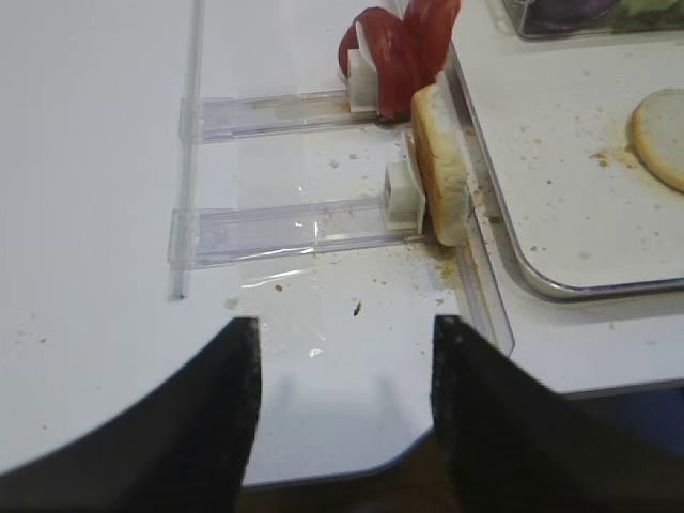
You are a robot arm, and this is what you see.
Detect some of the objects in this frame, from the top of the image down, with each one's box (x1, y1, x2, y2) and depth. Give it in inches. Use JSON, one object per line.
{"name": "red tomato slice", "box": [404, 0, 461, 83], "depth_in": 13.1}
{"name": "clear acrylic rail frame", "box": [169, 0, 513, 354], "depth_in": 12.9}
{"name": "white tray", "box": [455, 2, 684, 298], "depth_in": 12.8}
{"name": "red tomato slice", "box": [338, 7, 423, 120], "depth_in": 13.2}
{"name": "white plastic block", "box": [347, 22, 378, 112], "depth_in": 13.6}
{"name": "bread slice", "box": [411, 84, 469, 246], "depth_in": 10.0}
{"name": "bread slice", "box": [632, 89, 684, 192], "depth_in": 14.4}
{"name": "white plastic block", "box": [383, 136, 425, 234], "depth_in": 11.5}

